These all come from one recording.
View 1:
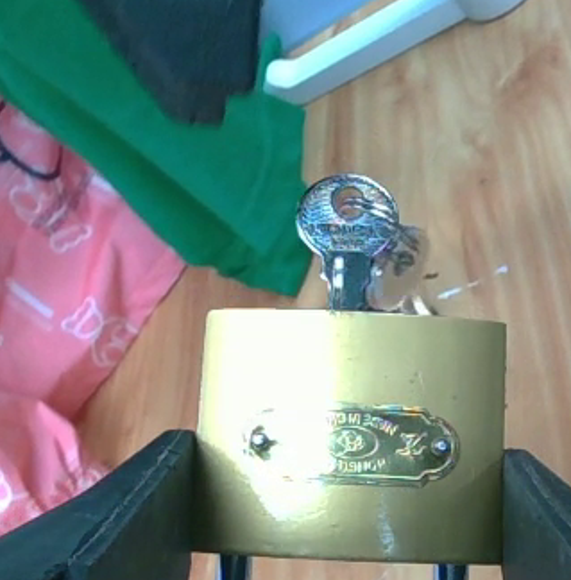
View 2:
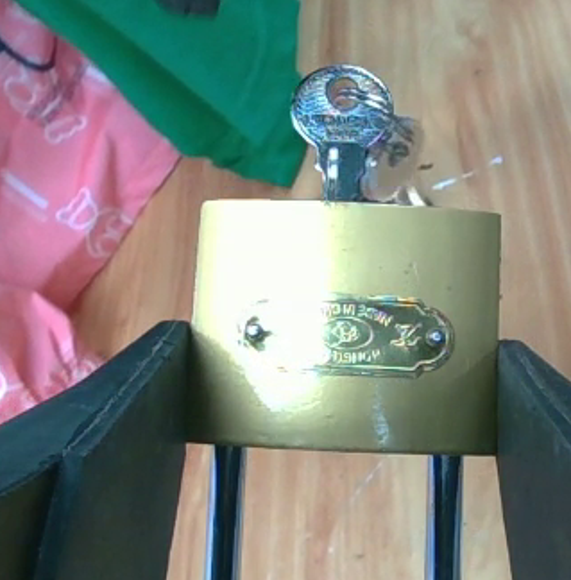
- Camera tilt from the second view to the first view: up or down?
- up
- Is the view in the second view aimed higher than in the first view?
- no
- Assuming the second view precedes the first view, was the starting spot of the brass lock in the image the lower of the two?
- no
